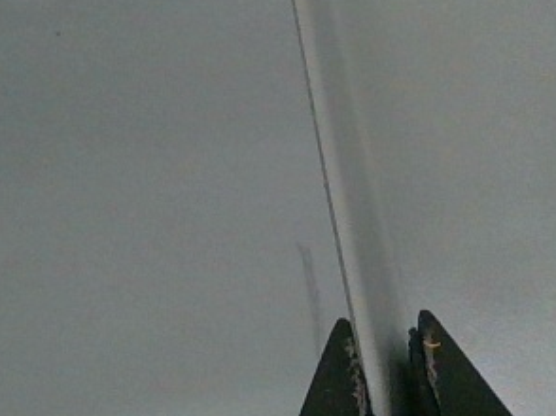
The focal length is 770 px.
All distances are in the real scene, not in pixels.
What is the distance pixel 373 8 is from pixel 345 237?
1.99 inches

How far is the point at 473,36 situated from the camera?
131mm

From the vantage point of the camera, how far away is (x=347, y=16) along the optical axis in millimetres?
134

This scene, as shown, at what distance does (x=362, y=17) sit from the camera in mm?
133

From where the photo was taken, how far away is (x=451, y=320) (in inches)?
4.14

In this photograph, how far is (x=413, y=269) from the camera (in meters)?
0.109

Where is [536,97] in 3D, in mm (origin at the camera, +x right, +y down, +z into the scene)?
(43, -19, 124)

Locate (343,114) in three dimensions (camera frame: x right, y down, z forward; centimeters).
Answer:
(1.0, -1.5, 12.1)

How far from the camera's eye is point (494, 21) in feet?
0.434

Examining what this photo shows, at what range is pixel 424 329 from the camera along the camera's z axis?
86 mm

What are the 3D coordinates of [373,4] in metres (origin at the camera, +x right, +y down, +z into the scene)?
(0.017, -0.037, 0.135)

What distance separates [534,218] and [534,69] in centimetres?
2.9

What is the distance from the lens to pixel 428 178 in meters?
0.117

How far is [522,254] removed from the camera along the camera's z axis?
110mm
